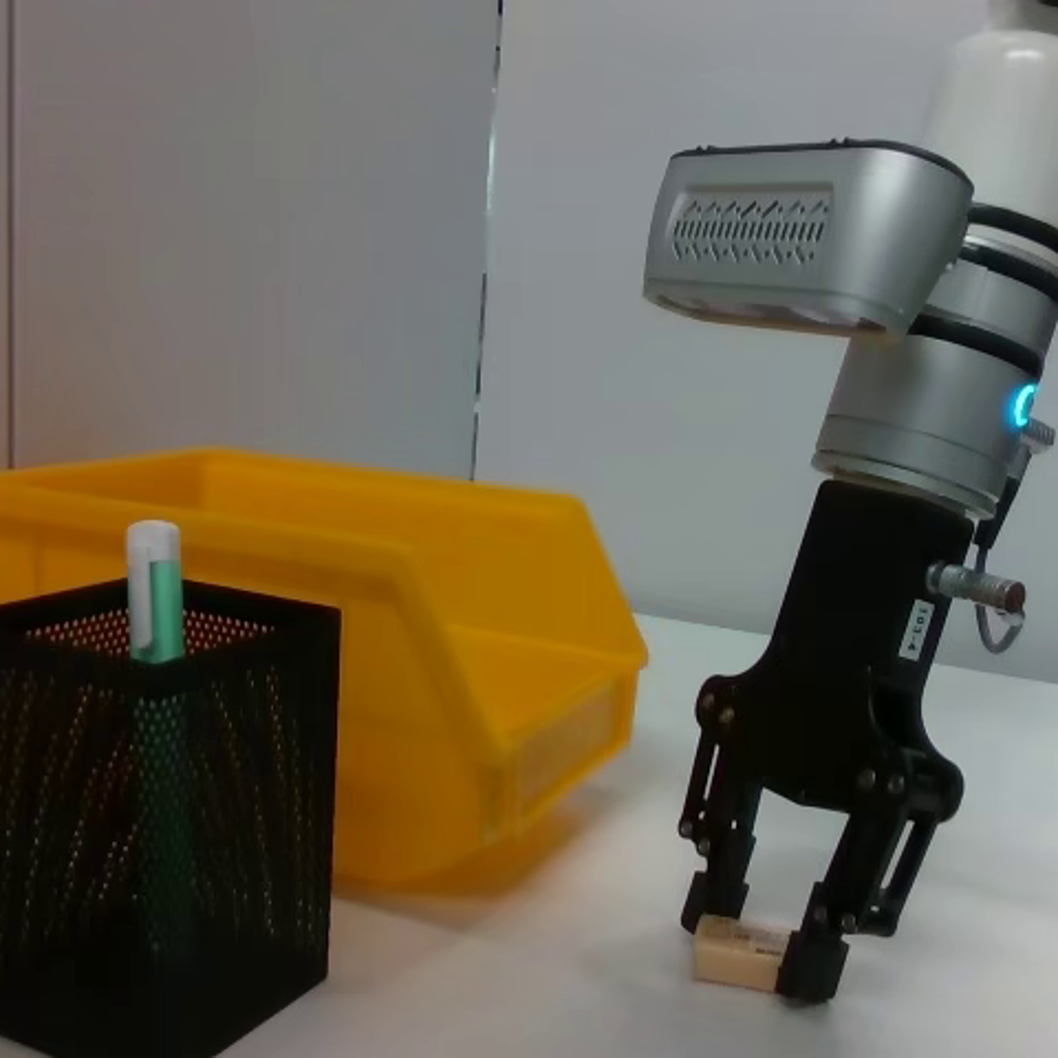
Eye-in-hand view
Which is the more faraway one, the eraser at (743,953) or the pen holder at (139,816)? eraser
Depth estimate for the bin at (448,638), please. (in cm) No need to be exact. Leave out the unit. 42
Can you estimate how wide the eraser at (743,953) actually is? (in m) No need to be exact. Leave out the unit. 0.03
